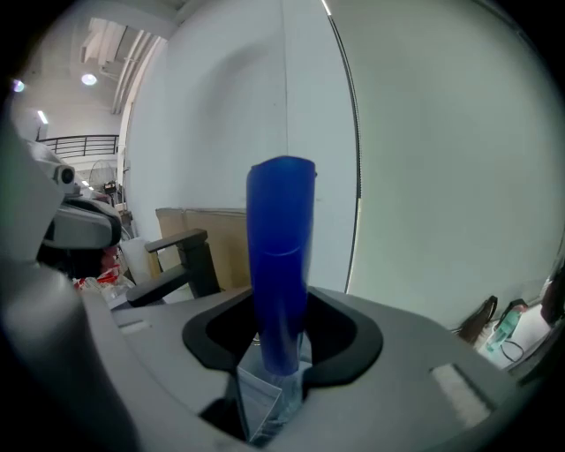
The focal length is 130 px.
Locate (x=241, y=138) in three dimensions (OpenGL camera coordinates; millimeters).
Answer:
(-88, 179, -242)

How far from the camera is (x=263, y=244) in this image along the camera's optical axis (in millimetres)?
57

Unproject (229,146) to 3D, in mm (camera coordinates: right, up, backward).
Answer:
(-118, 172, -257)

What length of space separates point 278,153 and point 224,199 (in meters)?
0.163

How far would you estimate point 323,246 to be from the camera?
7.48 inches

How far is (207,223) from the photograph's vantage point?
0.903 feet

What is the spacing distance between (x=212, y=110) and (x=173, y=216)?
1.093 ft

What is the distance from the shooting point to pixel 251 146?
0.236m

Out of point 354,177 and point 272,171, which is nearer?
point 272,171

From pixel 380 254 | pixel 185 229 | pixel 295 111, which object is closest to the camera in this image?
pixel 295 111

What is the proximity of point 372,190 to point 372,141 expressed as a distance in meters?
0.114

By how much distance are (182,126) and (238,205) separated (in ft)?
1.231

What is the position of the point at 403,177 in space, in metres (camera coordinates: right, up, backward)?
(0.271, 0.106, -0.235)

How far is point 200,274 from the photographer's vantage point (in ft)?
0.672

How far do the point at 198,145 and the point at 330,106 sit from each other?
34.2 cm

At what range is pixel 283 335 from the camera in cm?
6.9

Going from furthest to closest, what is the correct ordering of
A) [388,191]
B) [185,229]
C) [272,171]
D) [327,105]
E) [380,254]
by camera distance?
[185,229] → [380,254] → [388,191] → [327,105] → [272,171]

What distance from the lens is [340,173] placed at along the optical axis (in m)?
0.160

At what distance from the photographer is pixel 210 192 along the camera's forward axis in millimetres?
306

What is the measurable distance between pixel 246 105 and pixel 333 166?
0.233 meters

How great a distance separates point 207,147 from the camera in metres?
0.285

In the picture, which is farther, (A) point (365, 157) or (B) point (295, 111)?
(A) point (365, 157)

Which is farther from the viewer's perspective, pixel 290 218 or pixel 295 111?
pixel 295 111
